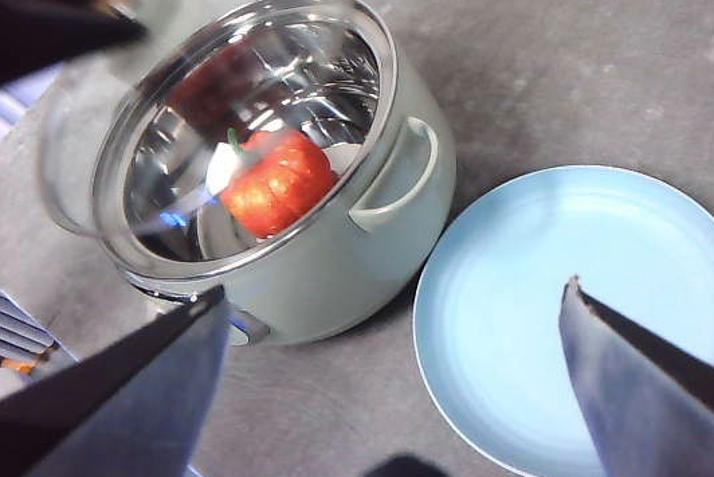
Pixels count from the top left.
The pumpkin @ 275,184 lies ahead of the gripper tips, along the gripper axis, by 26.9 cm.
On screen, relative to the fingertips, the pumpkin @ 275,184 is higher.
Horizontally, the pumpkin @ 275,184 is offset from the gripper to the left.
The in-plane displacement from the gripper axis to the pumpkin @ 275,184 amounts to 8.1 cm left and 7.7 cm down.
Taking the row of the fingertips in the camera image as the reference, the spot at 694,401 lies below it.
